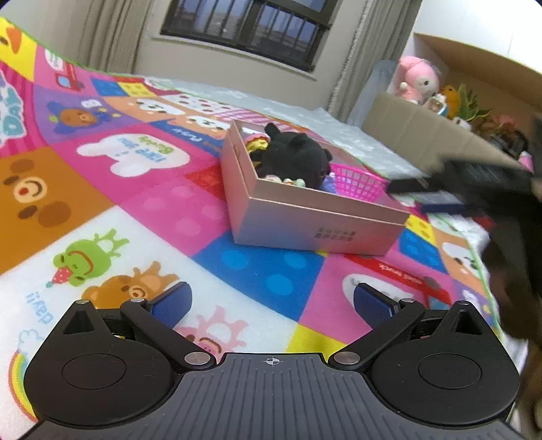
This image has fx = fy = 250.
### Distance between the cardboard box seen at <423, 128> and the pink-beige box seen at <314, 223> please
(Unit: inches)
51.7 in

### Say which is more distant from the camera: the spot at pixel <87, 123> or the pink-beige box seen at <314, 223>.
The more distant is the spot at pixel <87, 123>.

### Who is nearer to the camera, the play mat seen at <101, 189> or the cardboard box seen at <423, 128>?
Looks like the play mat.

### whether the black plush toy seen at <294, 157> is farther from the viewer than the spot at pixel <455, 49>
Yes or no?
no

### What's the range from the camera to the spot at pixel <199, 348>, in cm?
Roughly 6.5 cm from the viewpoint.

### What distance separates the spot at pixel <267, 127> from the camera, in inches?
Roughly 11.7 in.

